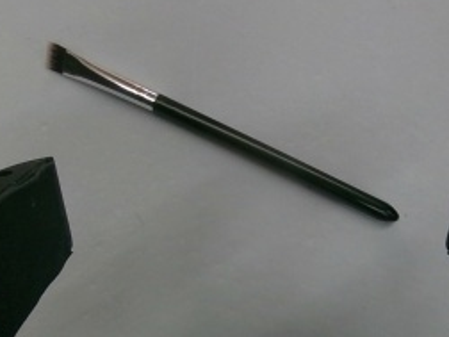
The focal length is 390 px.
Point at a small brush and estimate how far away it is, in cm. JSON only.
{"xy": [68, 63], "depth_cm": 15.3}
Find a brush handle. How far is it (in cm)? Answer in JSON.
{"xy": [170, 109], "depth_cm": 15.1}
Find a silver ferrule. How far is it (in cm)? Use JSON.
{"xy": [107, 81], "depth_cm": 15.3}
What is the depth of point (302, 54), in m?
0.159
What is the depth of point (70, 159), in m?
0.146
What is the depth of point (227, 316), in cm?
14.0
